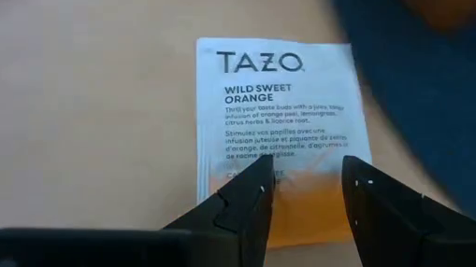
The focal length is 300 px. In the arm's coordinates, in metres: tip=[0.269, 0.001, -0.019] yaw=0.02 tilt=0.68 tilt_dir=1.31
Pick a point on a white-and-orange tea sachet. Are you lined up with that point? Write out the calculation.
White-and-orange tea sachet: at (281, 105)
Going straight down, the gripper lands at: (292, 172)
Error right in the picture ≈ -0.003 m
Error up in the picture ≈ 0.027 m
Picture right, in the arm's axes = (cos(yaw), sin(yaw)) = (cos(0.02), sin(0.02)) = (1.000, 0.020)
Picture up, in the arm's axes = (-sin(yaw), cos(yaw)) = (-0.020, 1.000)
Move = error right × picture right + error up × picture up = -0.003 × (1.000, 0.020) + 0.027 × (-0.020, 1.000) = (-0.004, 0.027) m
New position = tip + move = (0.269, 0.001) + (-0.004, 0.027) = (0.265, 0.028) m
Distance to move = √((-0.004)² + 0.027²) = 0.027 m
Lined up (within 0.02 m)? 0.027 ≥ 0.02, so no
